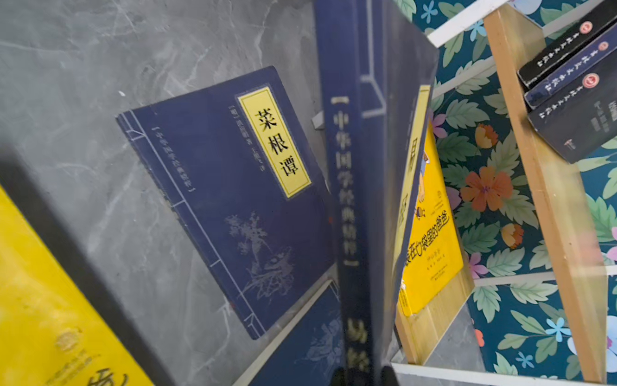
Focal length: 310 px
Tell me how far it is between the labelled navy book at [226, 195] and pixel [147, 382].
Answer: 12.7 cm or so.
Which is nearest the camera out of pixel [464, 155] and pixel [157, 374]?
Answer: Pixel [157, 374] is nearer the lens.
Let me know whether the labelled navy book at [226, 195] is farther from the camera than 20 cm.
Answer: yep
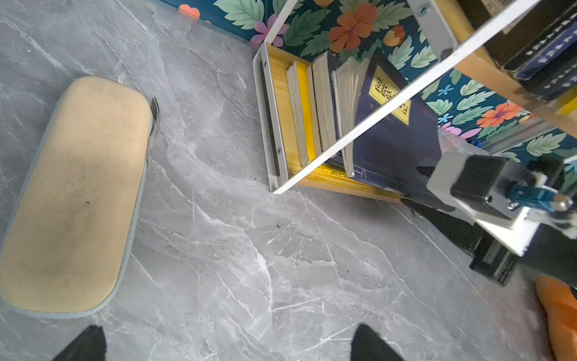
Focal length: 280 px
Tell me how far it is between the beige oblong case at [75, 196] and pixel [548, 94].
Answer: 33.6 cm or so.
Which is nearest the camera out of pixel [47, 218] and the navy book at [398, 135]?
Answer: Pixel [47, 218] is nearer the lens.
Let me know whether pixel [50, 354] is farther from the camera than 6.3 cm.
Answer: yep
